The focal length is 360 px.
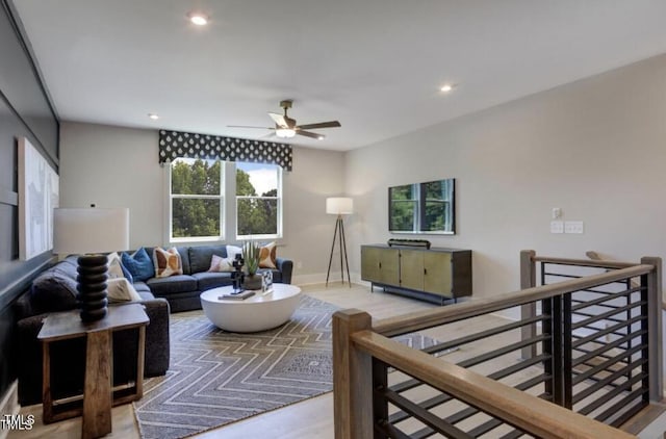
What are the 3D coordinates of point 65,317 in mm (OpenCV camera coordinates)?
(-1761, 646, 2338)

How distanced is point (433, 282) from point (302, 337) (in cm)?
205

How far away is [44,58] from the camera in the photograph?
117 inches

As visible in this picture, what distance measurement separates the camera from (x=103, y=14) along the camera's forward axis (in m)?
2.34

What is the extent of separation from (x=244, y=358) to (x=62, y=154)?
3.93m

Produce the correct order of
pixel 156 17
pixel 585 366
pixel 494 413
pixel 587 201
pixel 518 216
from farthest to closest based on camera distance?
pixel 518 216 > pixel 587 201 > pixel 585 366 > pixel 156 17 > pixel 494 413

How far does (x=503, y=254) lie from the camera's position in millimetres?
4320

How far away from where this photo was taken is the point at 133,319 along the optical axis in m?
2.29

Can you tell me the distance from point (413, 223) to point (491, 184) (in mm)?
1402

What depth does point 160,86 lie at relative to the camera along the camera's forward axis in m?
3.59

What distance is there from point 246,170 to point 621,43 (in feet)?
16.7

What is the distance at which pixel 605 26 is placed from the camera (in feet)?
8.29

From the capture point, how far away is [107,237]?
229 cm

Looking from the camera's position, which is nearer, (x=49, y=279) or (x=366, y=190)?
(x=49, y=279)

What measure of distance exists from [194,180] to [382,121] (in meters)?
3.12

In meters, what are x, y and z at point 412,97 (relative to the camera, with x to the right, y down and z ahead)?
(0.89, -1.36, 3.96)

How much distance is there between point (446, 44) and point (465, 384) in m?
2.70

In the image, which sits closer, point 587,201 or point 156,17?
point 156,17

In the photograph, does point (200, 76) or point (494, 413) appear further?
point (200, 76)

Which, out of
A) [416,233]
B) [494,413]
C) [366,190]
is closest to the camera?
[494,413]

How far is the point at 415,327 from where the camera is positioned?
1.11 m

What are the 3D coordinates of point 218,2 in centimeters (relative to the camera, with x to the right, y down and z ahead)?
(-72, -135, 222)

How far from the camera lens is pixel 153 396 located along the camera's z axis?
2457 mm
